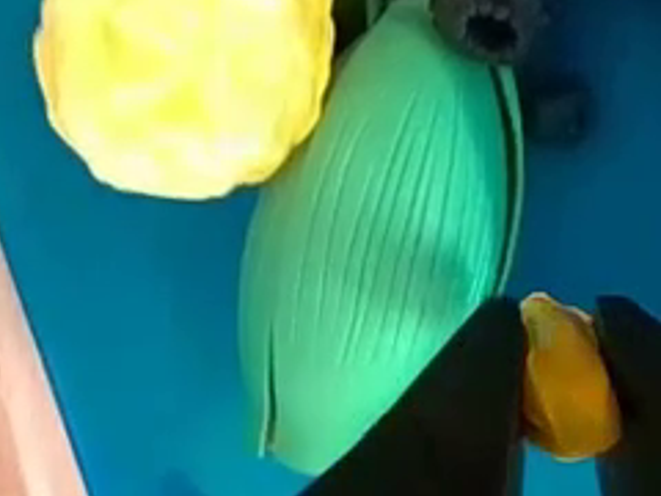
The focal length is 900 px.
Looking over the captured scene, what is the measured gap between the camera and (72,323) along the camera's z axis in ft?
0.52

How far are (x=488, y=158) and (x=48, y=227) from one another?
7.4 centimetres

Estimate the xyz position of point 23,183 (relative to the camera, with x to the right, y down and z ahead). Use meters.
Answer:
(-0.048, -0.011, 0.150)

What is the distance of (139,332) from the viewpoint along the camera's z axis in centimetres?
17.0

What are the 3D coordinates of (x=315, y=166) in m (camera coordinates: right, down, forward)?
(-0.002, -0.014, 0.154)

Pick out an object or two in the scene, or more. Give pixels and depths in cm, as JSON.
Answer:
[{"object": "small yellow stick", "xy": [563, 370], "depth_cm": 8.7}]

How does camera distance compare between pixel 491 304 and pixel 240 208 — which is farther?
pixel 240 208

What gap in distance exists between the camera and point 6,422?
9.94 inches

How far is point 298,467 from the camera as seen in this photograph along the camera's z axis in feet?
0.54

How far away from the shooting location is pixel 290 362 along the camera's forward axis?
15.7 cm

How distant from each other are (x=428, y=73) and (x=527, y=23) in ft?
0.06

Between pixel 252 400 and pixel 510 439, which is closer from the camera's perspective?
pixel 510 439

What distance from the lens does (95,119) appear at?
0.14 metres

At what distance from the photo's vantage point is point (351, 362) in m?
0.15

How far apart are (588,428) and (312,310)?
7.6 cm

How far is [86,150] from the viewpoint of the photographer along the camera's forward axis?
141mm

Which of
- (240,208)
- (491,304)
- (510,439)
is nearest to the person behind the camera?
(510,439)
